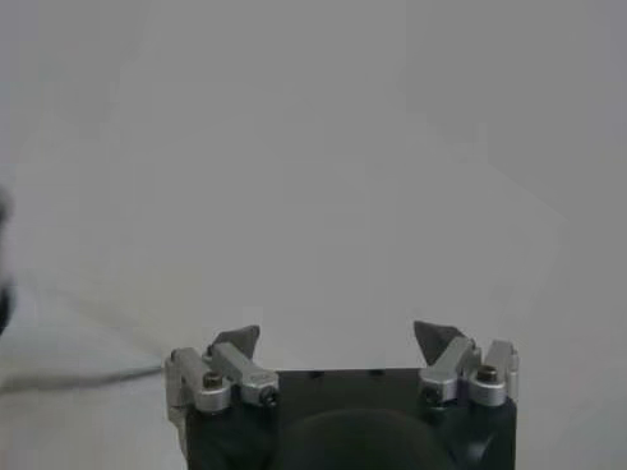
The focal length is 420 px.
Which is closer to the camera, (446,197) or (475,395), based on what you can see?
(475,395)

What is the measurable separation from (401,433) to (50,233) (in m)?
0.590

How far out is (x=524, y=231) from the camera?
351 millimetres

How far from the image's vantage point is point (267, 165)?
1.468 feet

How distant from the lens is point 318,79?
40.5cm

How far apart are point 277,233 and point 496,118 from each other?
23.9cm

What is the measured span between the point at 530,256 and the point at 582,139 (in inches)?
3.97

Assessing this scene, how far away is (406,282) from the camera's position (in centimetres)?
40.3

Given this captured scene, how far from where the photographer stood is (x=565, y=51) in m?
0.316

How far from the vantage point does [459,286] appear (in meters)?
0.383

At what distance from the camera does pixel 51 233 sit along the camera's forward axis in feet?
1.878

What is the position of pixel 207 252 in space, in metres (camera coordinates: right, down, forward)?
(-0.123, 0.020, 0.495)

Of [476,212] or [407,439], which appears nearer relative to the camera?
[407,439]

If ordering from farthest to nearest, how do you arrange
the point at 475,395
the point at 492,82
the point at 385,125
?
the point at 385,125
the point at 492,82
the point at 475,395

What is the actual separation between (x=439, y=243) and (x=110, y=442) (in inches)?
13.80

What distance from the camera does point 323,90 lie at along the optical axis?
1.328 feet

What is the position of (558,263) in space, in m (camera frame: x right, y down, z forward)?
(0.206, 0.024, 0.344)

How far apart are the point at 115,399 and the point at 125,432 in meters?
0.044

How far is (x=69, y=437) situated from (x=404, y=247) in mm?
349

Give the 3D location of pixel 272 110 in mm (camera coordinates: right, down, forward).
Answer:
(-41, -127, 434)

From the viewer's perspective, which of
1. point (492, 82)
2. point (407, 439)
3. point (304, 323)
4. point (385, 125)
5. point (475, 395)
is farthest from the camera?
point (304, 323)

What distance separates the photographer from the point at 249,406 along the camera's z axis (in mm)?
145

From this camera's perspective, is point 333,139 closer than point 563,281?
No
